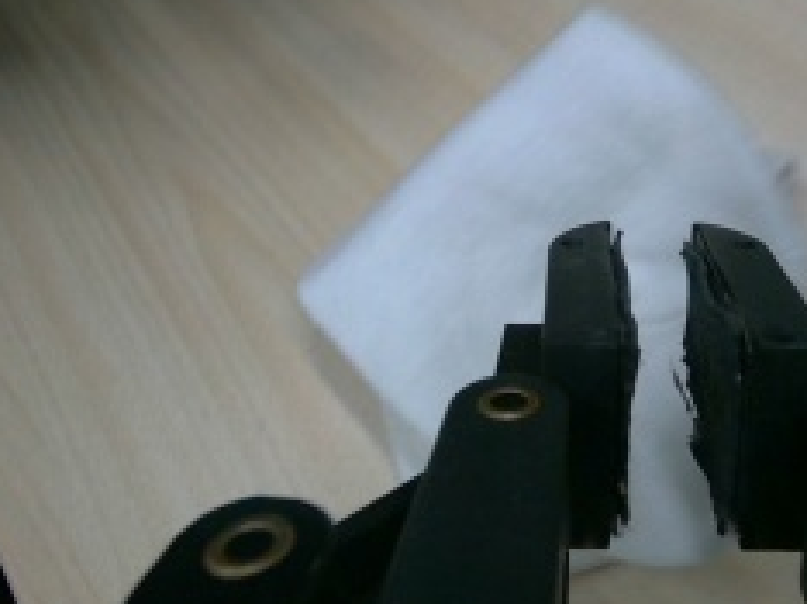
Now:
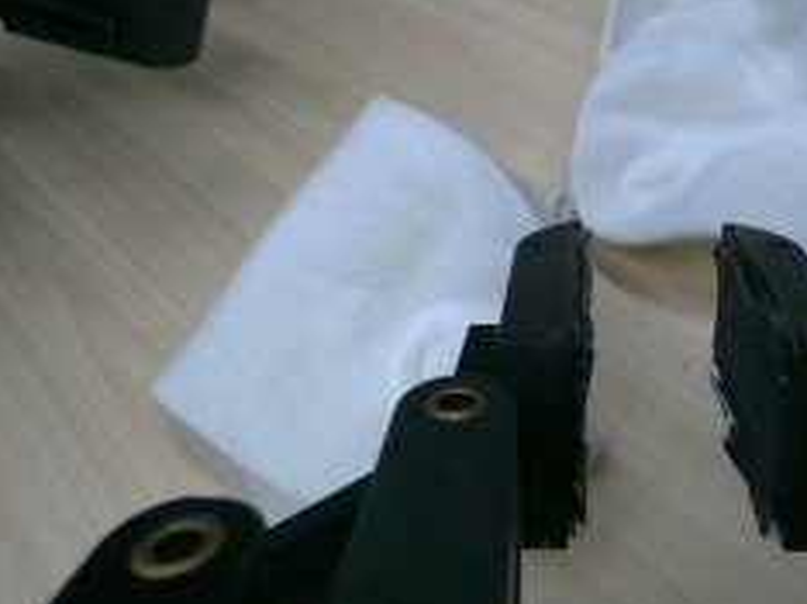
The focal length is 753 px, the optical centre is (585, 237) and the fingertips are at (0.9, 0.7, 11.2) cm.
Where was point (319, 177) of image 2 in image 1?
[506, 97]
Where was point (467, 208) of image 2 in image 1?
[682, 161]
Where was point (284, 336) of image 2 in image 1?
[449, 264]
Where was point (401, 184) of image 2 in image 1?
[607, 118]
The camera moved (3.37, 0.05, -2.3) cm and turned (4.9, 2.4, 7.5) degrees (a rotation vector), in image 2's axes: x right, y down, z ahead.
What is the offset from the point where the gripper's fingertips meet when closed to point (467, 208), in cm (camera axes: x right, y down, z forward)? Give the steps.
Match in image 1: (682, 161)
Lens distortion: small
Corrected for the turn = (682, 161) rotated by (-4.9, -2.4, -7.5) degrees = (643, 216)
Parallax in x = 643 - 467 = 176 px
Pixels from centre = 643 - 585 = 58 px
Depth = (focal length · move right - pixels from centre · move ahead) / parallax = (753 · 3.37 - 58 · (-2.3)) / 176 = (2537.61 - (-133.4)) / 176 = 2671.01 / 176 = 15.2 cm
Right of the camera = (x - centre x) · depth / focal length = (467 - 585) · 15.2 / 753 = -2.4 cm
Down from the camera = (y - centre y) · depth / focal length = (208 - 237) · 15.2 / 753 = -0.6 cm
Offset = (right, down, depth) - fingertips = (-2.4, -0.6, 15.2) - (0.9, 0.7, 11.2) = (-3.3, -1.3, 4.0) cm
Would closing now pinch that exact spot? no
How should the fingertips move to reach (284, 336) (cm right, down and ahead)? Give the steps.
Match in image 1: (449, 264)
Lens distortion: small
Corrected for the turn = (449, 264) rotated by (-4.9, -2.4, -7.5) degrees = (424, 349)
Parallax in x = 424 - 284 = 140 px
Pixels from centre = 424 - 585 = -161 px
Depth = (focal length · move right - pixels from centre · move ahead) / parallax = (753 · 3.37 - (-161) · (-2.3)) / 140 = (2537.61 - 370.3) / 140 = 2167.31 / 140 = 15.5 cm
Right of the camera = (x - centre x) · depth / focal length = (284 - 585) · 15.5 / 753 = -6.2 cm
Down from the camera = (y - centre y) · depth / focal length = (336 - 237) · 15.5 / 753 = 2.0 cm
Offset = (right, down, depth) - fingertips = (-6.2, 2.0, 15.5) - (0.9, 0.7, 11.2) = (-7.1, 1.3, 4.3) cm
Would closing now pinch that exact spot? no
